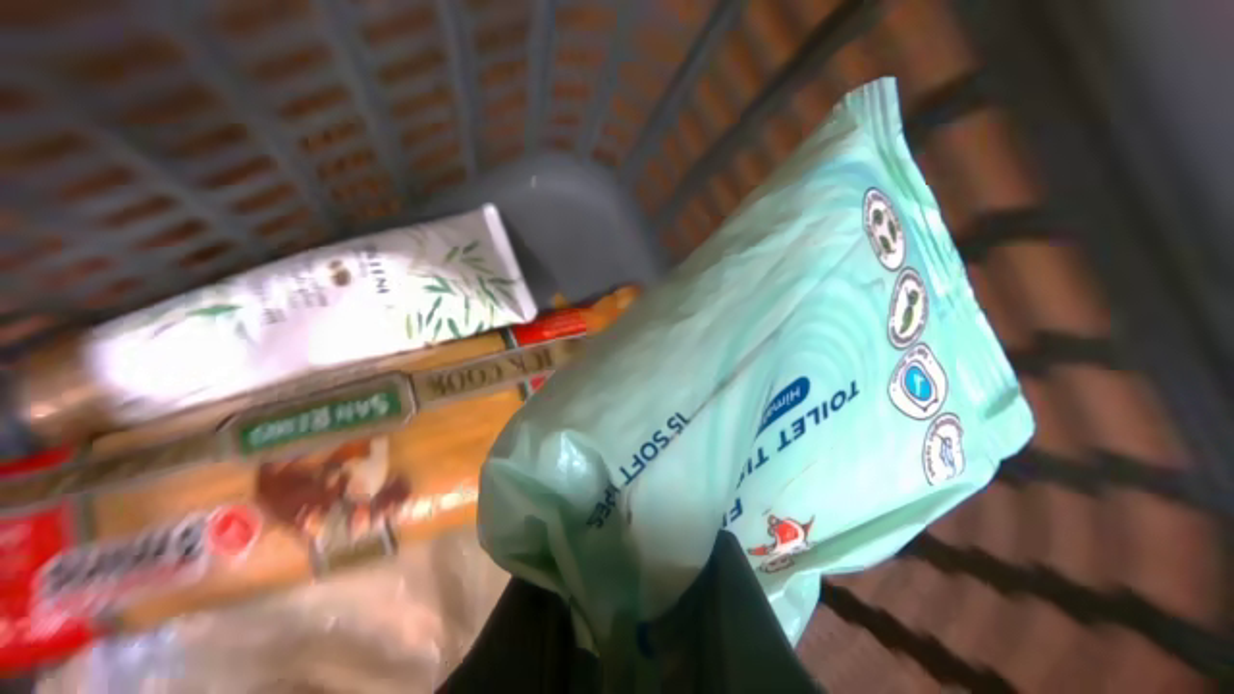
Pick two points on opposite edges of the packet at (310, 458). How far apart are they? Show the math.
Actual size ≈ 7.7 cm
Edges: (292, 398), (343, 567)
Size in pixels = √((343 - 292)² + (567 - 398)²) = 177 px
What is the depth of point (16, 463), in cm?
24.7
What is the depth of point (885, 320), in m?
0.112
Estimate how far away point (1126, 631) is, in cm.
15.7
